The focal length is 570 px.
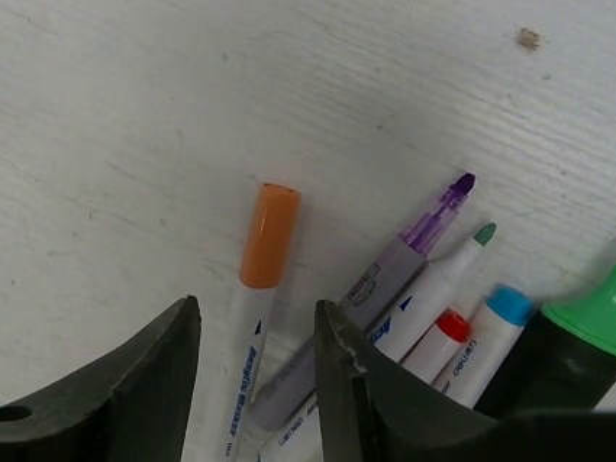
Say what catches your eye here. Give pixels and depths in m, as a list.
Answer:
- white pen (236, 401): 0.187 m
- black marker (568, 358): 0.156 m
- orange cap (271, 235): 0.169 m
- purple pen (394, 274): 0.168 m

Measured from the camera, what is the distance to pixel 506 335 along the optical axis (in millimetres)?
162

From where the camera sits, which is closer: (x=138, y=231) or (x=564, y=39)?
(x=564, y=39)

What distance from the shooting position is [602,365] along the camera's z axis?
0.155 meters

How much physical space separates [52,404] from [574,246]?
0.143 m

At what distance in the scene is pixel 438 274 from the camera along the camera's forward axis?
0.550ft

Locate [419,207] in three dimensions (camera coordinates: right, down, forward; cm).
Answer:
(3.3, -0.7, 16.9)

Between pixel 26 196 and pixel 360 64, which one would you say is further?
pixel 26 196

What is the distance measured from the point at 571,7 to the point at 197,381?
0.519 feet

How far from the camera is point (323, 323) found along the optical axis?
12.8 centimetres

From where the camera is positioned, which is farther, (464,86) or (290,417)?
(290,417)

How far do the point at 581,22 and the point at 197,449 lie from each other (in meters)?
0.178

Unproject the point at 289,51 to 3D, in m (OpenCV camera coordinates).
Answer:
(-0.006, -0.052, 0.166)

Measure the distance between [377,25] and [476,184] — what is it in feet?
0.173

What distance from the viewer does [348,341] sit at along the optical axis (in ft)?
0.366

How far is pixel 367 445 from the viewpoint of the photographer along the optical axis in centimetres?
6.7

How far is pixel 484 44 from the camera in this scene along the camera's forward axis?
0.158 metres

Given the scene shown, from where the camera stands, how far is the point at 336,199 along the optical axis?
0.565ft
